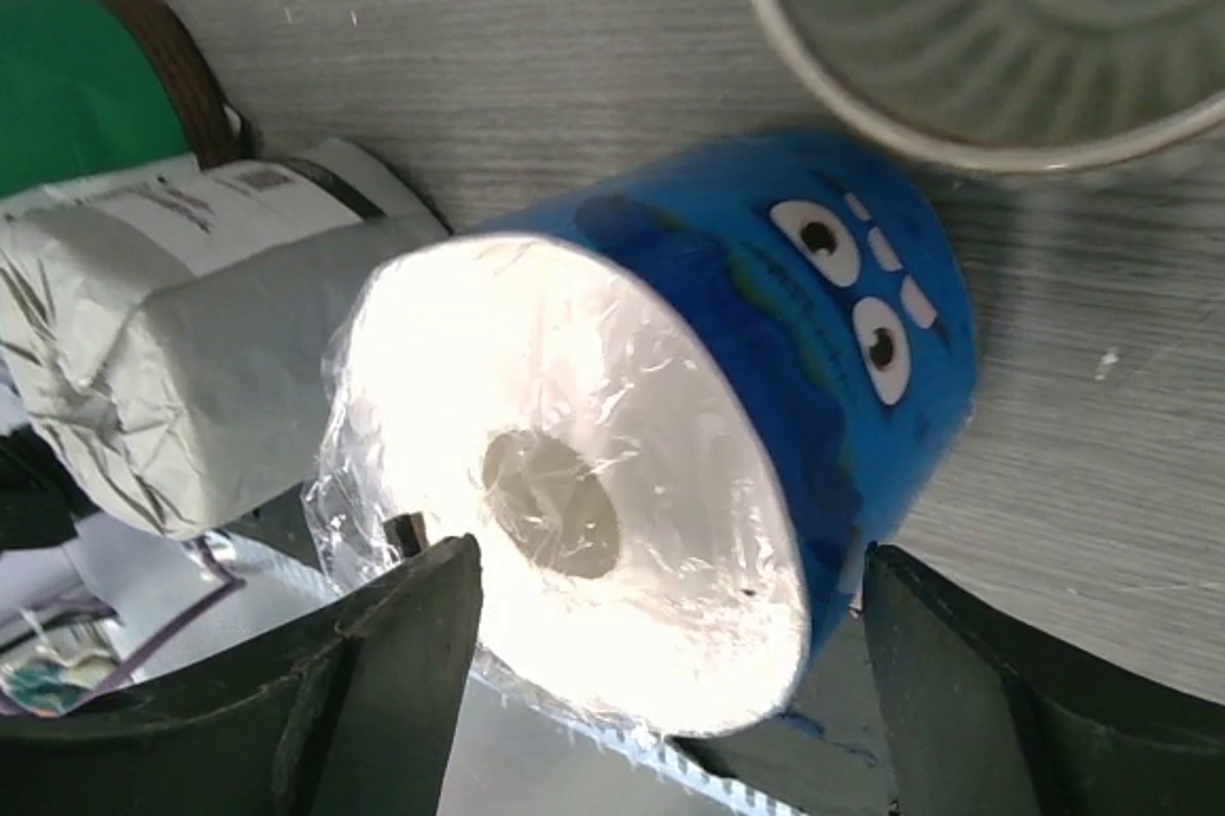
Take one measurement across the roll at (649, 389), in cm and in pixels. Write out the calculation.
Actual span ≈ 9.9 cm
Edges: (409, 256), (894, 526)
Apparent span = √((894 - 409)² + (526 - 256)²) = 555 px
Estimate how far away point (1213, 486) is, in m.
0.188
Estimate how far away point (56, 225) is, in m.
0.214
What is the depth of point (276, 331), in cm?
23.2
